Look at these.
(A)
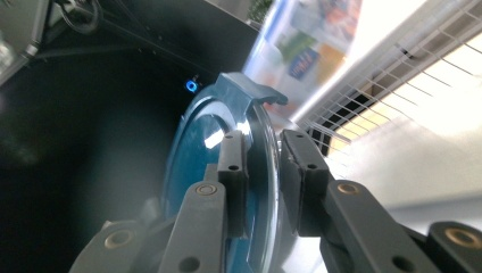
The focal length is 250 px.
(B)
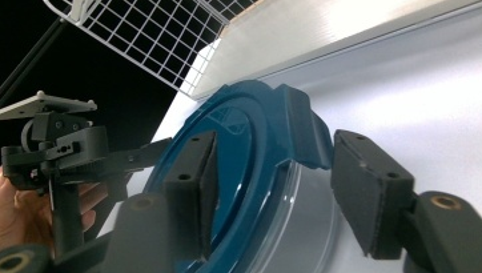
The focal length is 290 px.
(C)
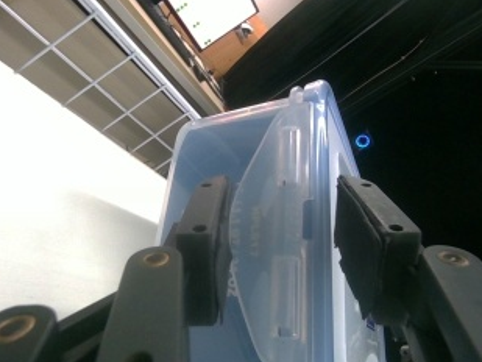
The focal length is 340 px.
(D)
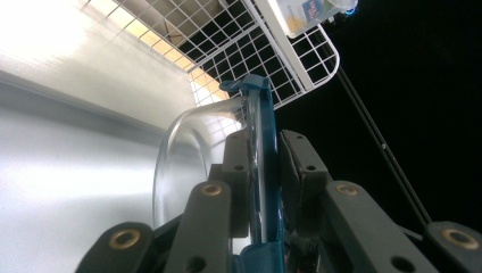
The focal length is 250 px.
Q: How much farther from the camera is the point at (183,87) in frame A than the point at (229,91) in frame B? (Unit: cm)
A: 143
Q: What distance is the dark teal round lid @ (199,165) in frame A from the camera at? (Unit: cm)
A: 22
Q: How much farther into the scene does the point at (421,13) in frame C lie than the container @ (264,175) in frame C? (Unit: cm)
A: 110
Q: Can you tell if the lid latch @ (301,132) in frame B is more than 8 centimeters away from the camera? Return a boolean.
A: true
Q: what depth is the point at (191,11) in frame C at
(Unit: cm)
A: 153
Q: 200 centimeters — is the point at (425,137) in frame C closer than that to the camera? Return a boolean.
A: true
